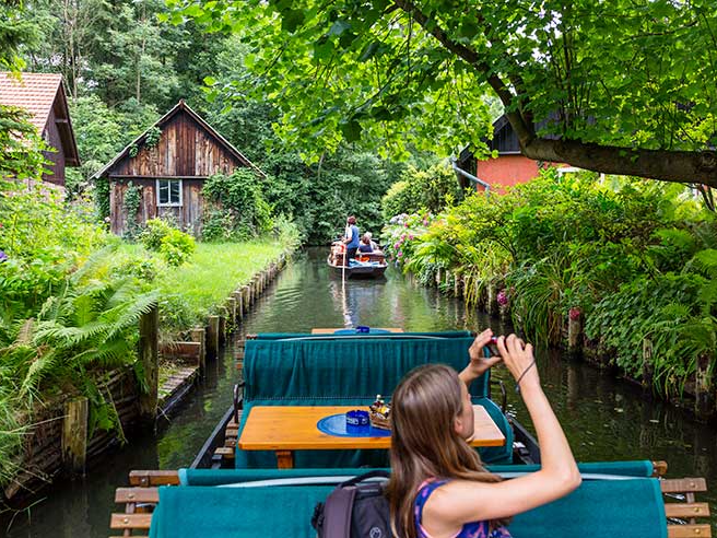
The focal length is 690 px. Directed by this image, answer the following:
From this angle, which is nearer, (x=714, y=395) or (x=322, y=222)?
(x=714, y=395)

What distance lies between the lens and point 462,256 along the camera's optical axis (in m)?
19.9

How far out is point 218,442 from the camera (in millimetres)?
5790

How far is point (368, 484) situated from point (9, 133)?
9674 mm

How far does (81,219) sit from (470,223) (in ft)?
33.8

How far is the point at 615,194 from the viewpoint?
13.7 meters

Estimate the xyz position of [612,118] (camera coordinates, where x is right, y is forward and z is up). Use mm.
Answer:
(3266, 8760, 1931)

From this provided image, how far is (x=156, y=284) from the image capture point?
12.4m

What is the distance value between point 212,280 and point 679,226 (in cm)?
1002

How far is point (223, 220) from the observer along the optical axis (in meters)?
37.2

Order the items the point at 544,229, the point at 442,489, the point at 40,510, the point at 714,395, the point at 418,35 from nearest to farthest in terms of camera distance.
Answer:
1. the point at 442,489
2. the point at 40,510
3. the point at 714,395
4. the point at 418,35
5. the point at 544,229

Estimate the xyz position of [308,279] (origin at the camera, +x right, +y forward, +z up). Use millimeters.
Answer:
(-1800, 25101, -378)

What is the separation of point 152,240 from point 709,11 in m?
23.1

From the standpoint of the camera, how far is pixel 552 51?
812 centimetres

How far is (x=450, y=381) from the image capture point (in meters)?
2.31

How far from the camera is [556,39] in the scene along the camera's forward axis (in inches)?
321

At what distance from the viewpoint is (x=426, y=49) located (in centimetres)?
794

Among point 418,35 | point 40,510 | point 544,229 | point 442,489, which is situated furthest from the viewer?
point 544,229

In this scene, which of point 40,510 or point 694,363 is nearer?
point 40,510

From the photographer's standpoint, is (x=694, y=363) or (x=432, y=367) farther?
(x=694, y=363)

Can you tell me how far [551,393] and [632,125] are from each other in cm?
397

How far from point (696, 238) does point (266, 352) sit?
22.1 feet

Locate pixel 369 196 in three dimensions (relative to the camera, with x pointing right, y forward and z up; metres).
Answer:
(0.88, 52.25, 5.51)
